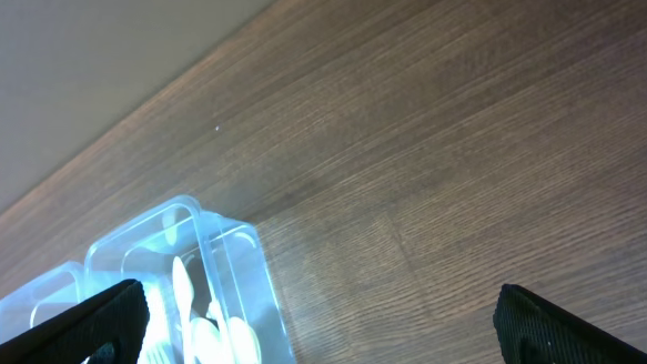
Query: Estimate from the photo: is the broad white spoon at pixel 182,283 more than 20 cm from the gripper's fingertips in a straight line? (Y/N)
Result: Y
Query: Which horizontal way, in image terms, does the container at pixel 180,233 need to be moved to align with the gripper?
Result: right
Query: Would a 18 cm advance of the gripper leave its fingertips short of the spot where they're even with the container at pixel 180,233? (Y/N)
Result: Y
